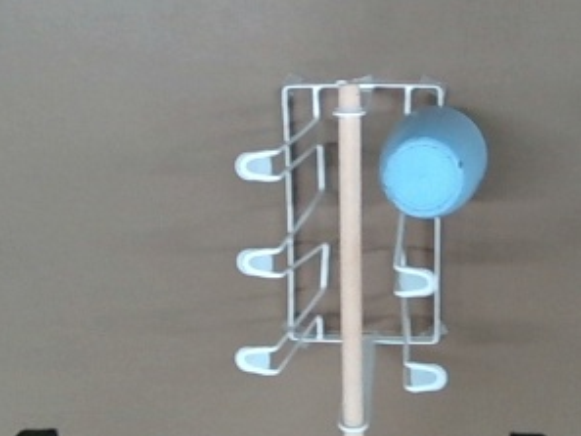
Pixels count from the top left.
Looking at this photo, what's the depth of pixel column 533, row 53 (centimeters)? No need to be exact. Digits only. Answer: 61
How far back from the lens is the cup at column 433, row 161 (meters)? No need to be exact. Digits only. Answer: 0.49
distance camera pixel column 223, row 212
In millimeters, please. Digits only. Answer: 683
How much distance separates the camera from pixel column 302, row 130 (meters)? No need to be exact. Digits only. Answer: 0.65
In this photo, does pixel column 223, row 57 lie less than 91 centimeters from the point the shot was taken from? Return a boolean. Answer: True
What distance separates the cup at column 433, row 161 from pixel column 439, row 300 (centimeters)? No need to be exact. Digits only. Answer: 22
